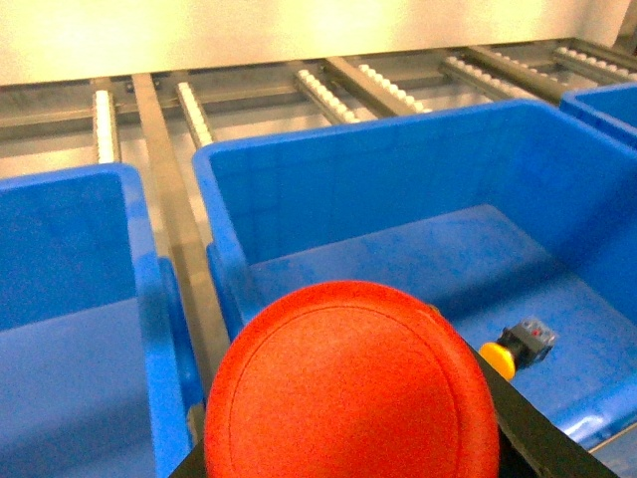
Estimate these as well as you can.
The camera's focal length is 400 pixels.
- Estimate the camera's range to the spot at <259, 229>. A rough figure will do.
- 0.44 meters, roughly.
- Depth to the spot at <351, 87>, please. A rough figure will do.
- 0.92 meters.
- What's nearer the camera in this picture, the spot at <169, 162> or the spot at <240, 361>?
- It looks like the spot at <240, 361> is nearer.
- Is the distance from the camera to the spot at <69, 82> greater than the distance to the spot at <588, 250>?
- yep
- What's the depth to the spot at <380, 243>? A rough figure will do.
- Depth: 0.52 meters.
